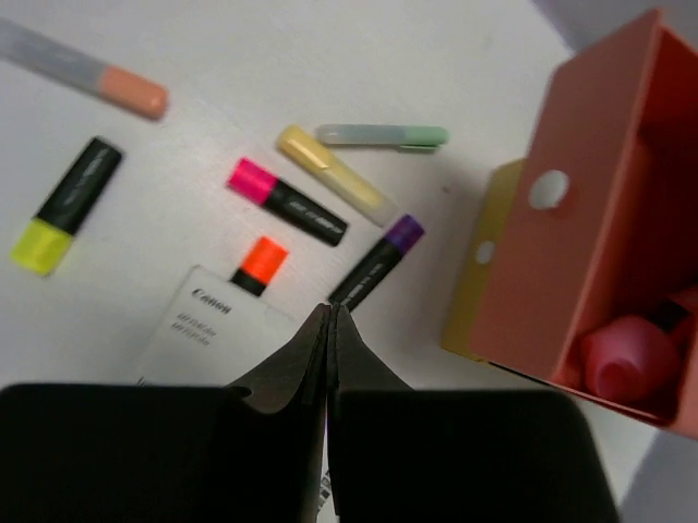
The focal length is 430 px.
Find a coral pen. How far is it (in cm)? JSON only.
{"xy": [25, 48], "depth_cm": 29.4}
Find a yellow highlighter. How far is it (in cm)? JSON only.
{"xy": [39, 250], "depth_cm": 29.2}
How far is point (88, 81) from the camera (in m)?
0.303
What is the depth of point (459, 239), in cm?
41.2
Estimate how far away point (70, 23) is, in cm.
31.1
